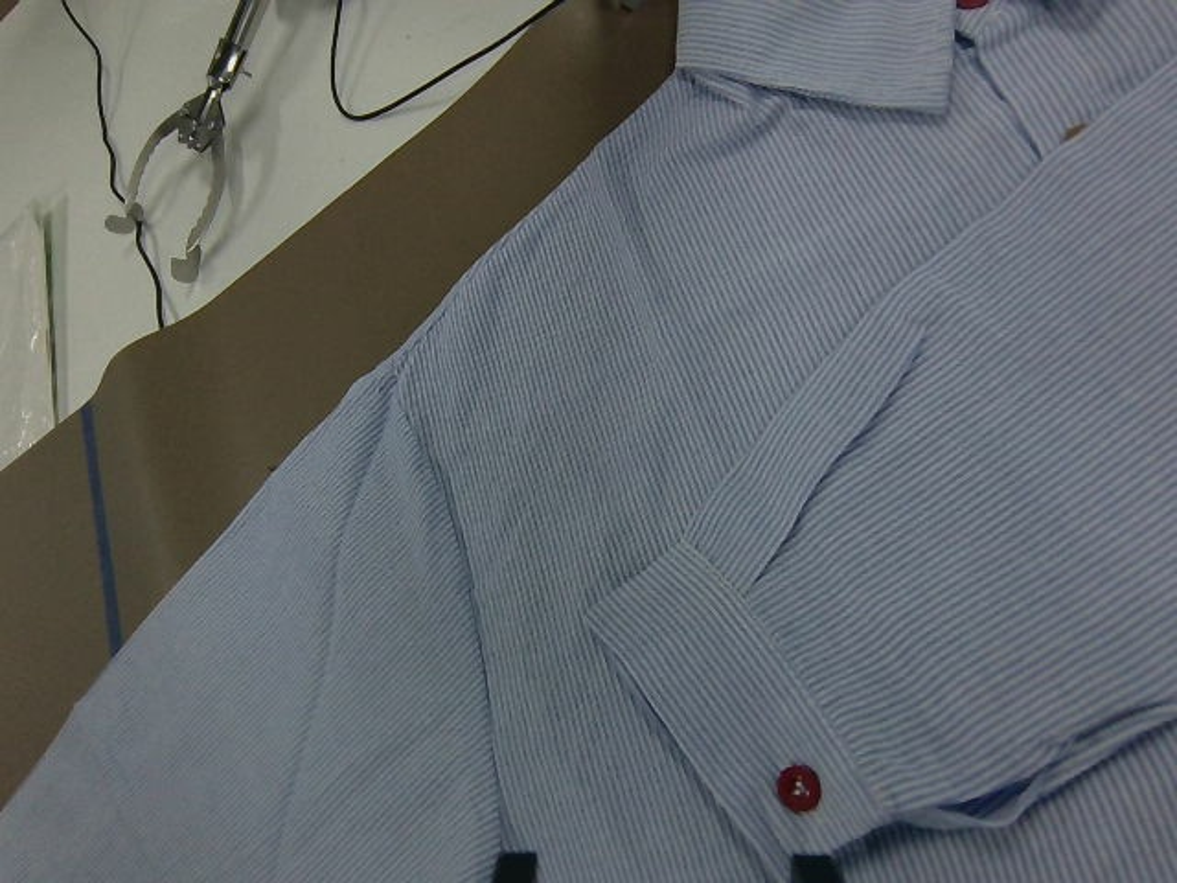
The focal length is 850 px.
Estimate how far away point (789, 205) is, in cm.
30.8
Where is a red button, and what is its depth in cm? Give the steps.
Position in the image: (797, 786)
Edge pixels: (799, 766), (799, 814)
Apparent size = 814 - 766 = 48 px
Actual size ≈ 1.3 cm
Depth = focal length × actual size / apparent size = 850 × 1.3 / 48 = 23.0 cm
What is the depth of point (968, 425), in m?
0.26
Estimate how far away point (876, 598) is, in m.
0.26
